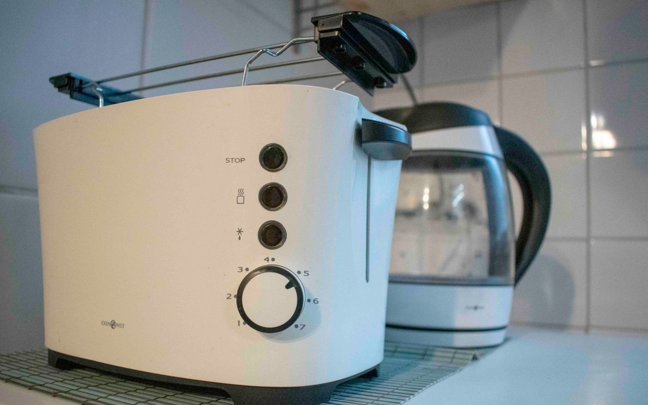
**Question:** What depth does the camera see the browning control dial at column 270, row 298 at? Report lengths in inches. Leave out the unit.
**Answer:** 17.7

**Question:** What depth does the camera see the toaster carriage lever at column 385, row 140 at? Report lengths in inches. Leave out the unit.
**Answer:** 19.1

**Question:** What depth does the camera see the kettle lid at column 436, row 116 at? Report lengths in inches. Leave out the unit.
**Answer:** 28.4

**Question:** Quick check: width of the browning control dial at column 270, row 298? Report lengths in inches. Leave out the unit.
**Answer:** 1.7

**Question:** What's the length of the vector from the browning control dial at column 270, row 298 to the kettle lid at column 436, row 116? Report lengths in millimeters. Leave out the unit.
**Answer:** 343

